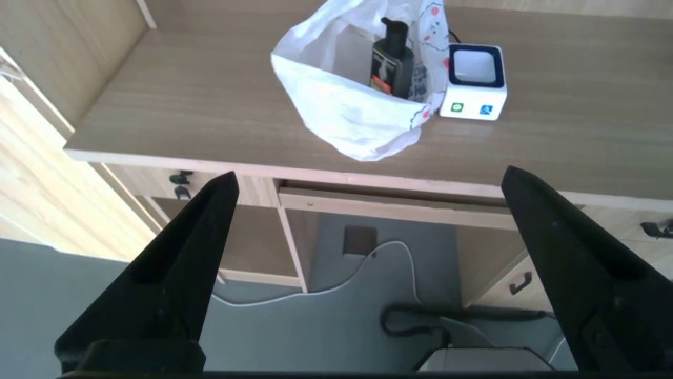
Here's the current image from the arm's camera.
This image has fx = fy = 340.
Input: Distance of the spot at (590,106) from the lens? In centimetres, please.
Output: 59.3
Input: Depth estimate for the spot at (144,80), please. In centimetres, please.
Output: 61.6
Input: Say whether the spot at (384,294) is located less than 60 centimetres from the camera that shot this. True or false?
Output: False
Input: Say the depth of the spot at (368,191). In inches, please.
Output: 23.5
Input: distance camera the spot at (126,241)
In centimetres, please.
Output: 94.8
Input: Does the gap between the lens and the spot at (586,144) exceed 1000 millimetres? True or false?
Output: False
